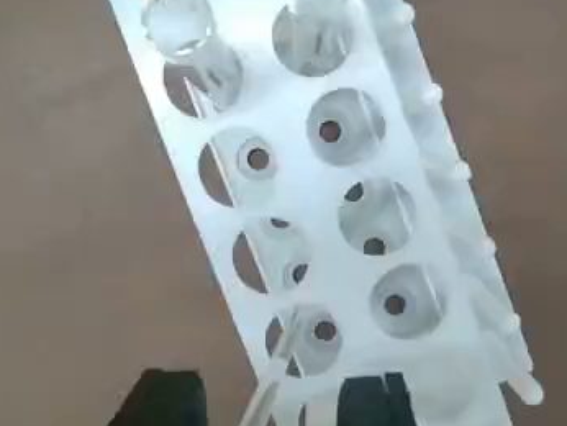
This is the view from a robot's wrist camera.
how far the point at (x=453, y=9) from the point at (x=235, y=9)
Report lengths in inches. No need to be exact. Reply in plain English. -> The direct distance between the point at (x=453, y=9) and the point at (x=235, y=9) works out to 5 in.
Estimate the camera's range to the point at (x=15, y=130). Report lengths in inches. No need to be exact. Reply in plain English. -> The point at (x=15, y=130) appears at a camera distance of 11 in.
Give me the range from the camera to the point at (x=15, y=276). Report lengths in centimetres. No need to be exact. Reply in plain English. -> The point at (x=15, y=276) appears at a camera distance of 30 cm.
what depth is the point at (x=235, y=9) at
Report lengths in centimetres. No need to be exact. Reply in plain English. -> The camera sees the point at (x=235, y=9) at a depth of 18 cm.
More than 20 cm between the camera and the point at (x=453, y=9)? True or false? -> True
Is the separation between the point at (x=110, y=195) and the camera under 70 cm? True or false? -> True
